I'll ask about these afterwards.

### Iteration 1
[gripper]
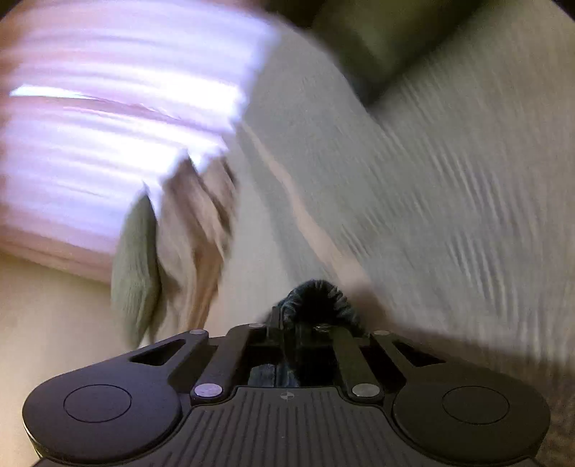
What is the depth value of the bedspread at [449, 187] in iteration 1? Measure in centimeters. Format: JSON {"value_cm": 10.9}

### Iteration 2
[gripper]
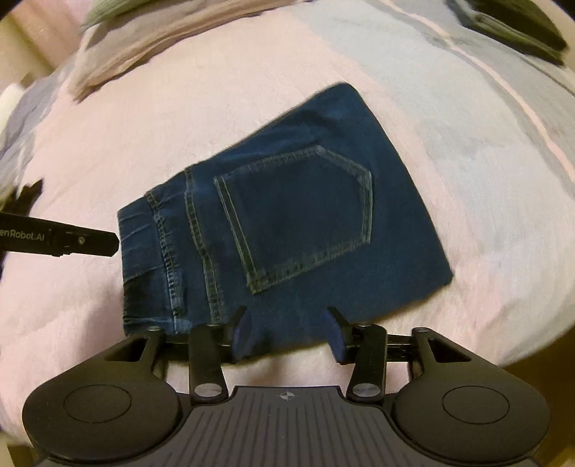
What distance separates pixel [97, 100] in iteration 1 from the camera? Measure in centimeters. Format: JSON {"value_cm": 113.9}
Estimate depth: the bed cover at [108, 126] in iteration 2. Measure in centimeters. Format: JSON {"value_cm": 42.3}
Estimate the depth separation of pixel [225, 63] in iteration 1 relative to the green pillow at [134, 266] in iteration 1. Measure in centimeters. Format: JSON {"value_cm": 60.3}
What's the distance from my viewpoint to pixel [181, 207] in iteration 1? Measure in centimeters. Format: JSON {"value_cm": 63.0}
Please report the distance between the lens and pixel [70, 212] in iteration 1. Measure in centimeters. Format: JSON {"value_cm": 149.1}
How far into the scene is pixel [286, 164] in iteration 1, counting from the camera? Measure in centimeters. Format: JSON {"value_cm": 34.0}
